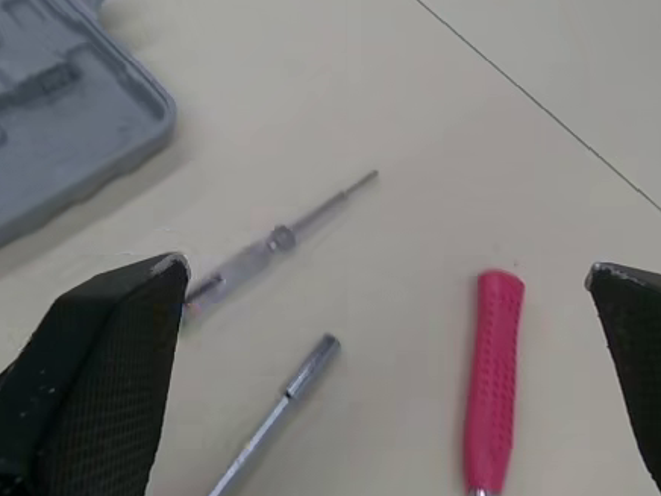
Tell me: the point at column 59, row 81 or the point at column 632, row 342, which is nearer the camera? point at column 632, row 342
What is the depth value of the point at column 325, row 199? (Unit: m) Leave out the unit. 0.306
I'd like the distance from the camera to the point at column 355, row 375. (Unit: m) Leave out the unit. 0.268
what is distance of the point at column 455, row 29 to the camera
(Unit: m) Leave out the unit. 0.382
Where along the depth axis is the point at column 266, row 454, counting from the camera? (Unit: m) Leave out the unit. 0.246
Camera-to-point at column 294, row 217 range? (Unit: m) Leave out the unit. 0.298
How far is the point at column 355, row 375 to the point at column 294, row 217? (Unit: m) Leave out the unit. 0.084
